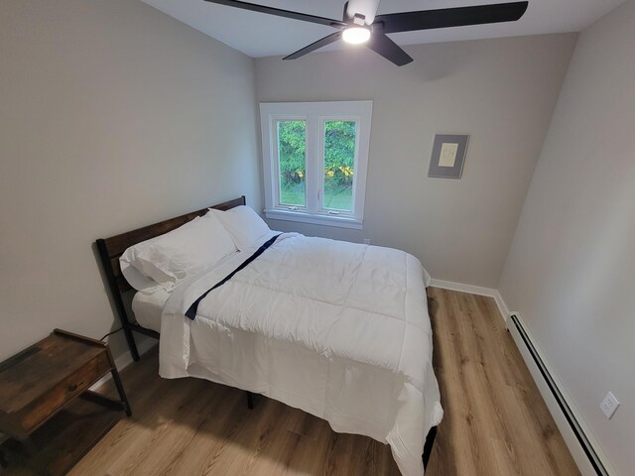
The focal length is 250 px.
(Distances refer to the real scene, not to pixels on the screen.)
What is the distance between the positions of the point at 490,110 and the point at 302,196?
7.09 feet

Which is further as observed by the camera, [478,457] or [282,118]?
[282,118]

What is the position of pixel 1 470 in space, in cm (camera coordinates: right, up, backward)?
(-157, -115, -124)

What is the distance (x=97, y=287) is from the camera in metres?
1.63

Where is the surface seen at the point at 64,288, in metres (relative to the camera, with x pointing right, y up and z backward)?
(-1.48, -0.29, -1.46)

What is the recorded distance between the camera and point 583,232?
164 centimetres

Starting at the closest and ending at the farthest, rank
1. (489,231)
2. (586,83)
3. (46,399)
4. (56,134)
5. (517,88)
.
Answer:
(46,399), (56,134), (586,83), (517,88), (489,231)

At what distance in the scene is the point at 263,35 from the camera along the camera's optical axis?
7.22ft

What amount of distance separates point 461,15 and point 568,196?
1.52m

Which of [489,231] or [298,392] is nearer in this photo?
[298,392]

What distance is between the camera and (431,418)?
1.15m

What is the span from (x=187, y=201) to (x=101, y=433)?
1.65 metres

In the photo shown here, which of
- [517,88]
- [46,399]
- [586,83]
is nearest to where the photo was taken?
[46,399]

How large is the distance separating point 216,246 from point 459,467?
2.09m

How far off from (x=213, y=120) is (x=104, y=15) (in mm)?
984

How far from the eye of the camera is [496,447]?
1420 mm

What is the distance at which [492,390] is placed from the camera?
177 cm

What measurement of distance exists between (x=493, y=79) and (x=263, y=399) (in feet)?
10.5

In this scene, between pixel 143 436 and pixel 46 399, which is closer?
pixel 46 399

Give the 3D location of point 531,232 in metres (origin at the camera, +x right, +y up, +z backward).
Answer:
(1.93, 0.05, -2.26)

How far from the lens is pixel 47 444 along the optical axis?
1.35 m

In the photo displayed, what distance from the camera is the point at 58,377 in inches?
46.1

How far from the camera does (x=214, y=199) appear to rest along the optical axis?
8.47 feet
